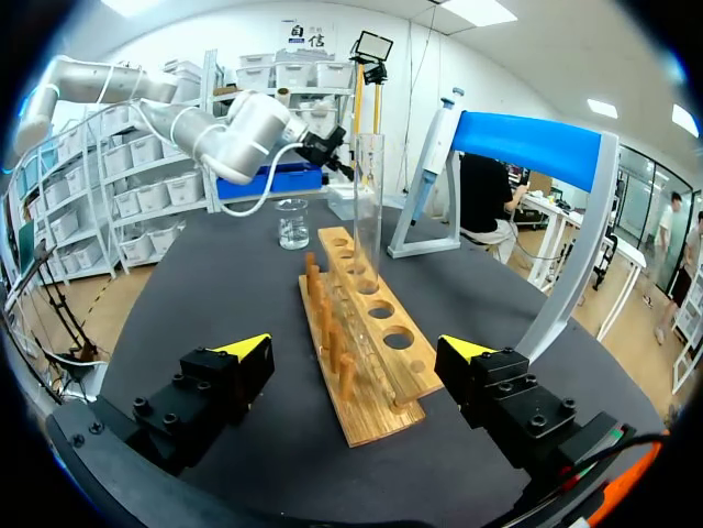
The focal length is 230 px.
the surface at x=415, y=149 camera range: 97.0 in
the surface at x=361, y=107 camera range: 78.9 in
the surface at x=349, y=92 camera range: 59.4 in
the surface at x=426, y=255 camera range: 16.9 in
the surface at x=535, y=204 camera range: 51.0 in
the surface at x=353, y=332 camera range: 9.4 in
